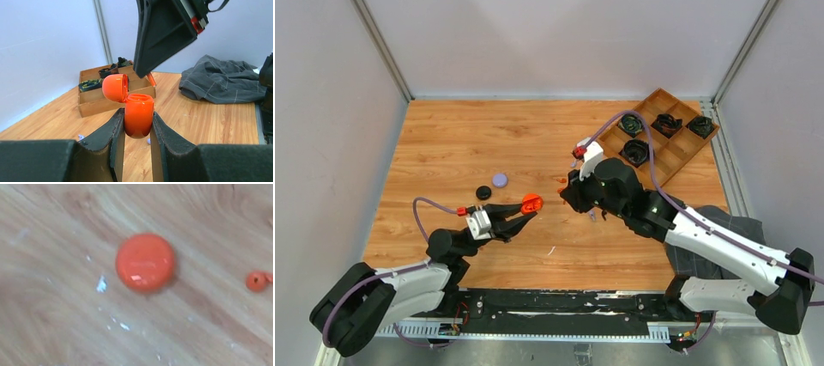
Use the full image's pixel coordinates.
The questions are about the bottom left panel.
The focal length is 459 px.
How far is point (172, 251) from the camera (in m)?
0.373
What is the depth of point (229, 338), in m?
0.364
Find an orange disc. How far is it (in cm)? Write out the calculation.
Location: (146, 262)
Edge pixels: (145, 233), (145, 294)
Apparent size = 294 - 233 = 61 px
Physical size ~ 5.1 cm
Distance = focal length * physical size / apparent size = 459 * 5.1 / 61 = 38.4 cm
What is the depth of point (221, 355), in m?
0.363
